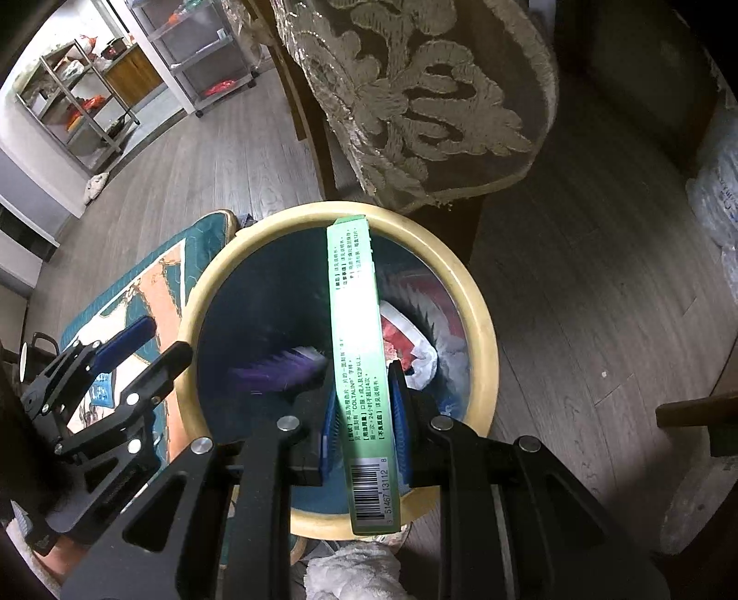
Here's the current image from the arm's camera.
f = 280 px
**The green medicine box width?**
0.019 m

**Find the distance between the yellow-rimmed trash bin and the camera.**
0.174 m

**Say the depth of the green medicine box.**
0.099 m

